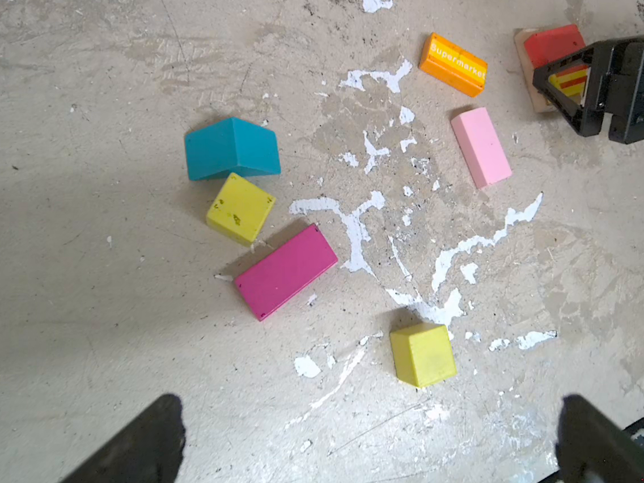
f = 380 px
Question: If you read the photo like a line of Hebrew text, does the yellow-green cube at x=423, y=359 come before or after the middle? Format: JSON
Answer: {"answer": "before"}

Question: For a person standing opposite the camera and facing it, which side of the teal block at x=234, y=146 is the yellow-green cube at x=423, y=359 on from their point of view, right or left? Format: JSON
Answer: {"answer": "left"}

